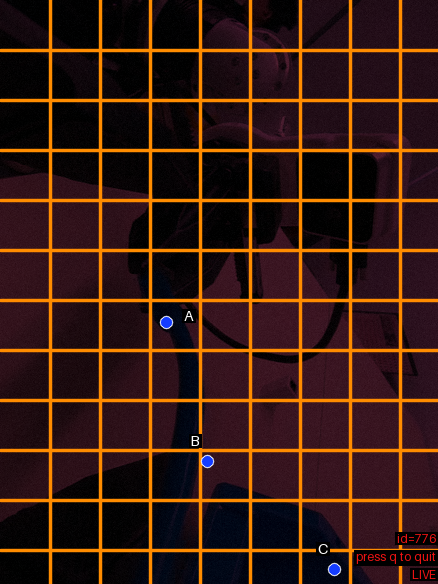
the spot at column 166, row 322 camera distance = 0.094 meters
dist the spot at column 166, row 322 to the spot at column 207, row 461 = 0.209 meters
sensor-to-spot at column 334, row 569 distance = 0.202 meters
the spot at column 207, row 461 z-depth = 0.266 meters
